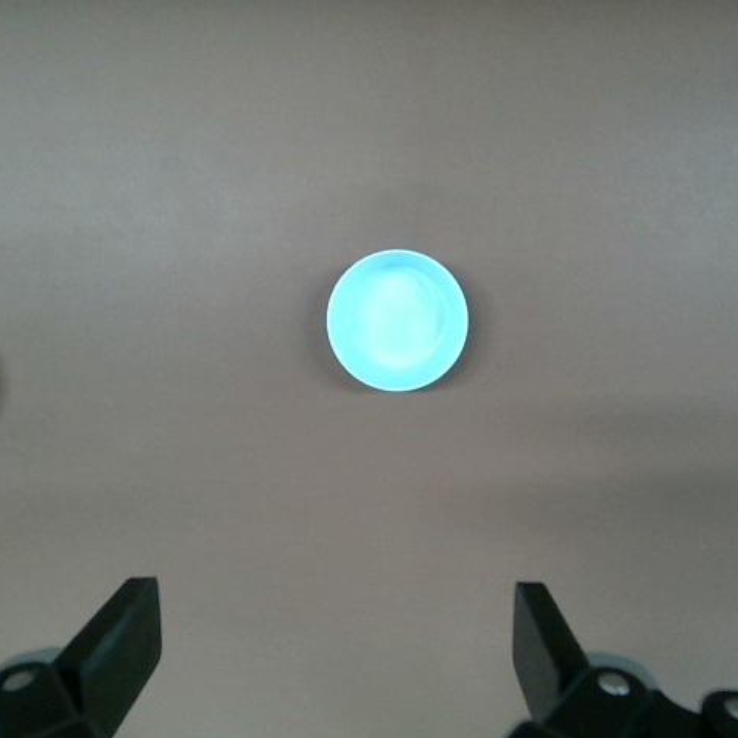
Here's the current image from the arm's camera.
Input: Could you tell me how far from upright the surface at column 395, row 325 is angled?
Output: approximately 89°
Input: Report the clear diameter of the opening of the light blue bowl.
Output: approximately 11.5 cm
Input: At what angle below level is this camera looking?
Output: approximately 81°
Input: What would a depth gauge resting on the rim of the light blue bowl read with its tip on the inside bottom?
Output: approximately 2.5 cm
